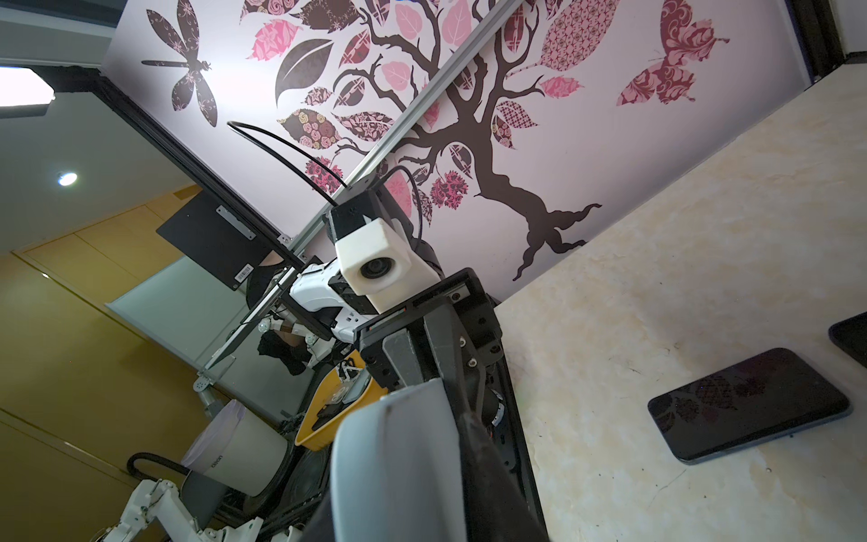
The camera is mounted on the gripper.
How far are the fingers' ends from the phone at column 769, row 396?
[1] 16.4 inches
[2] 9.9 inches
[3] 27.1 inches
1
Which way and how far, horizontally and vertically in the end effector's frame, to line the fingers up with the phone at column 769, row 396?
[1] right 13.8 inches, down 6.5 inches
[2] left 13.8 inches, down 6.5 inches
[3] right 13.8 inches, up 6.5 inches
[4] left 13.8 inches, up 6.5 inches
1
